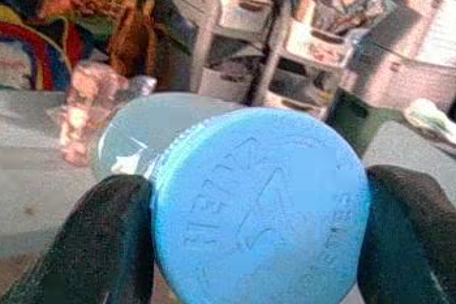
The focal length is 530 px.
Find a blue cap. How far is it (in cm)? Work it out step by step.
Position in the image: (259, 212)
Opposite edges: (153, 223), (365, 223)
Size in pixels = 365 - 153 = 212 px
Physical size ≈ 3.7 cm
Depth = focal length · physical size / size in pixels = 530 · 3.7 / 212 = 9.2 cm
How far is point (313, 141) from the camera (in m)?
0.089
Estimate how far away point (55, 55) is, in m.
1.297
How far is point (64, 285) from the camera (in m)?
0.066
